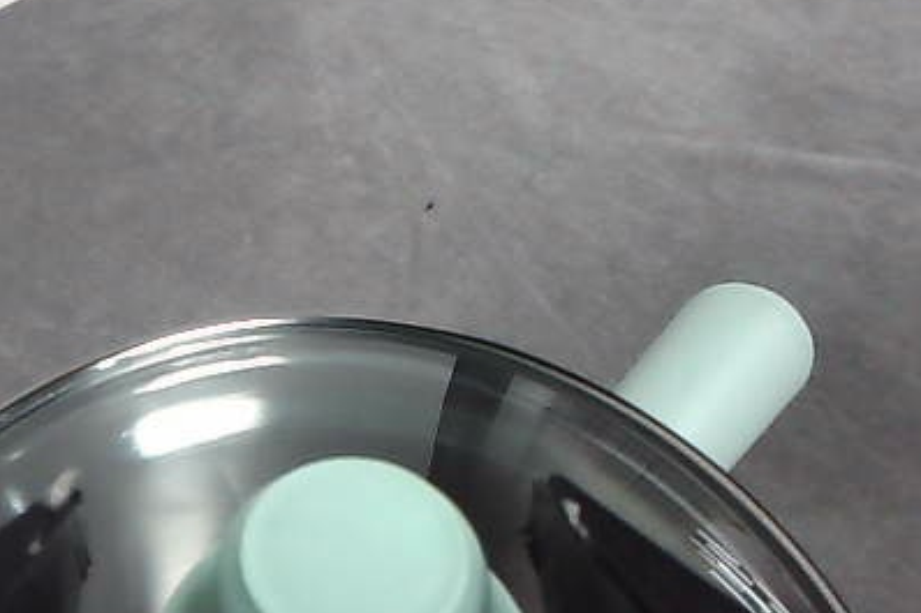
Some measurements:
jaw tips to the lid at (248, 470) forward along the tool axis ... 7.0 centimeters
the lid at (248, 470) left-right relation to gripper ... left
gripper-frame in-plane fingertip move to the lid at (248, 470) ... 1.3 centimeters left, 3.7 centimeters down
